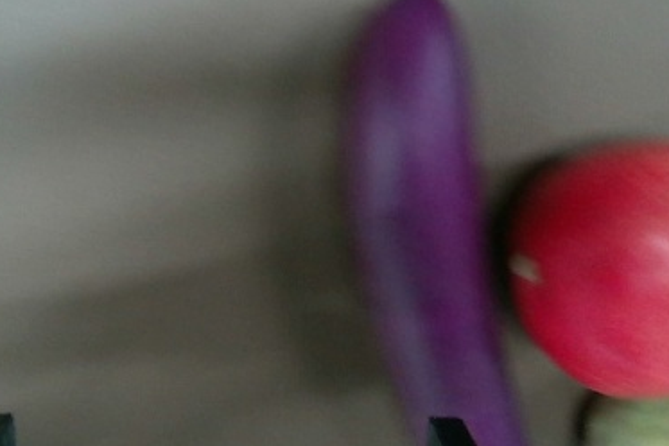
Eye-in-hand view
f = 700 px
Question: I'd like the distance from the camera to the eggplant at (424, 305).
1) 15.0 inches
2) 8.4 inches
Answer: 2

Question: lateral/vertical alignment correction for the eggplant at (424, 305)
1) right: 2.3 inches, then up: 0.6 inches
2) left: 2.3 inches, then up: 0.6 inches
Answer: 1

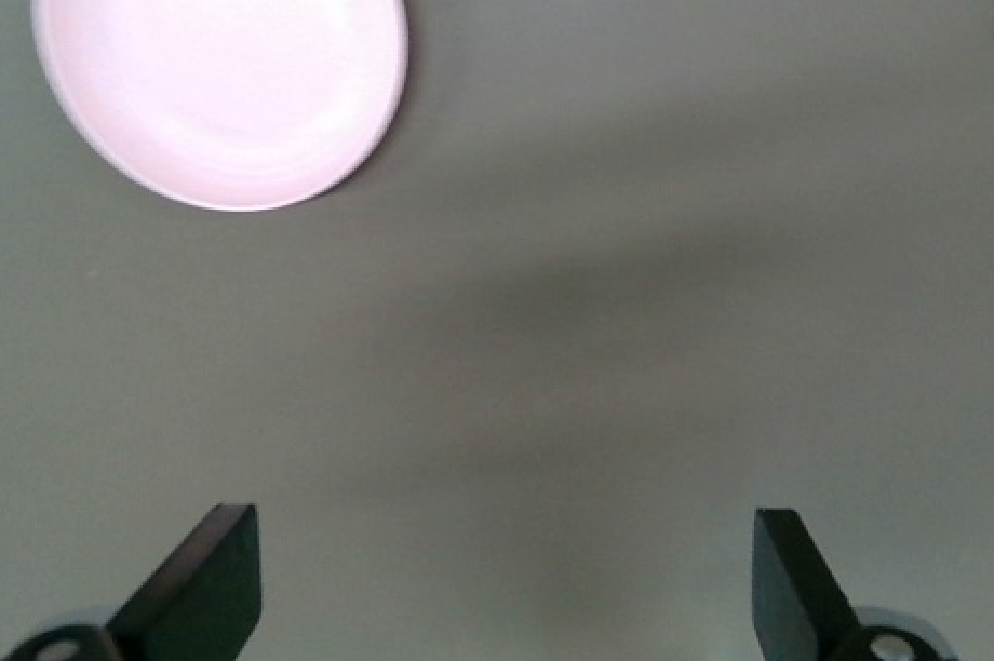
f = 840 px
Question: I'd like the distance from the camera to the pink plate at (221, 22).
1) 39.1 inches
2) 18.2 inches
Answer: 2

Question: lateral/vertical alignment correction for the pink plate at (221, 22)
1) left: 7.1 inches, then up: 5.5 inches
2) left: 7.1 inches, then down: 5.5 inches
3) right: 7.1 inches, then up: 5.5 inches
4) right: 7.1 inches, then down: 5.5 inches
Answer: 1

